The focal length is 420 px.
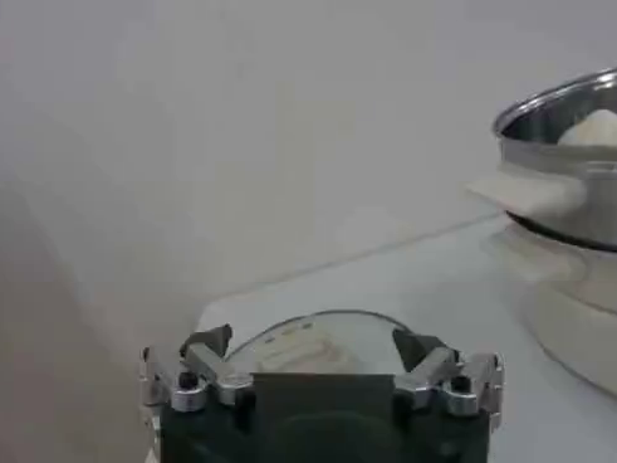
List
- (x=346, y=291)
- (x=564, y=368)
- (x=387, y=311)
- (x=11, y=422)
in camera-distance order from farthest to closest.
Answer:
(x=11, y=422) > (x=346, y=291) > (x=387, y=311) > (x=564, y=368)

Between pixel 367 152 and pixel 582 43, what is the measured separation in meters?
0.347

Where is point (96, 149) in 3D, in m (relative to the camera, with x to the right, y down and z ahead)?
(-0.336, -0.130, 0.640)

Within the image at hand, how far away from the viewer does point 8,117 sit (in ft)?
2.020

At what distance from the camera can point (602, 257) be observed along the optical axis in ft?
0.931

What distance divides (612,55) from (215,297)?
0.739 meters

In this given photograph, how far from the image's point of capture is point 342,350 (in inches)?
18.50

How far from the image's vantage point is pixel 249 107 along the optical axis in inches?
24.79

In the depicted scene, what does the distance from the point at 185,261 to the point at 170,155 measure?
18.6cm

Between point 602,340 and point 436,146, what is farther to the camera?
point 436,146

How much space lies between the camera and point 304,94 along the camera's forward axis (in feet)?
2.056

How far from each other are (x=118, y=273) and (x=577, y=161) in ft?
2.270

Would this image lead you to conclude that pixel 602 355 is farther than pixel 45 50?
No

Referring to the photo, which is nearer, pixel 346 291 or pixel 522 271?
pixel 522 271

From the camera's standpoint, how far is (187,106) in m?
0.624

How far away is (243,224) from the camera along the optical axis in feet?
2.298

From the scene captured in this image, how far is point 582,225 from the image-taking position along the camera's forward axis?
28.7 cm

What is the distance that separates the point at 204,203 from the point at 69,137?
0.230m

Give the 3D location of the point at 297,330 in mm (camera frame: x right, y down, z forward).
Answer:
(-16, 133, 557)

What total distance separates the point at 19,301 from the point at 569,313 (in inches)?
33.08

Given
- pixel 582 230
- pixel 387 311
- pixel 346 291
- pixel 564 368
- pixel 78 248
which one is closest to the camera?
pixel 582 230

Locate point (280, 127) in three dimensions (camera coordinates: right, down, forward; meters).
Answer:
(-0.043, -0.161, 0.643)

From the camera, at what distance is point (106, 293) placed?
2.415 ft
